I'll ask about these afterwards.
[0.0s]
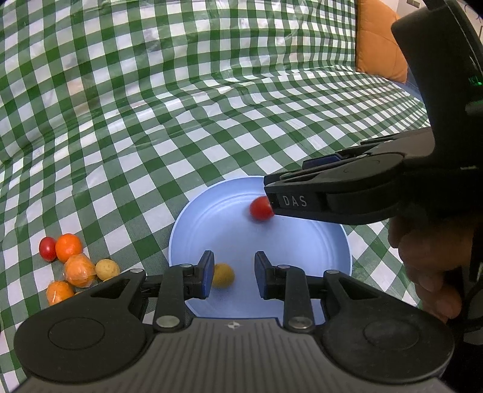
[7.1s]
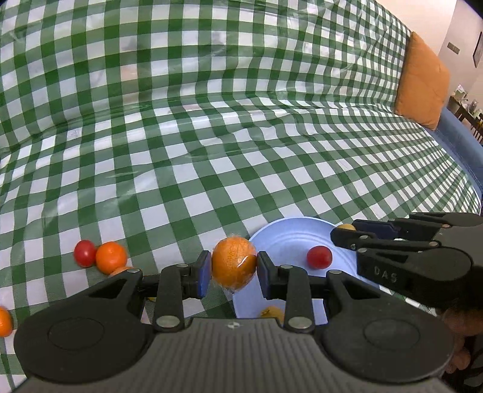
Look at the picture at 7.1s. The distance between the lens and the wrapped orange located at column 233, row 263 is 14.0 cm.
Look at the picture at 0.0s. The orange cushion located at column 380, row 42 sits 65.7 cm from the camera.
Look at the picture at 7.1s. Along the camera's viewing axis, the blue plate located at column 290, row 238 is 28.1 cm out.
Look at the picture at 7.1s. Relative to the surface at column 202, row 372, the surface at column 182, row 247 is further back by 21.7 cm.
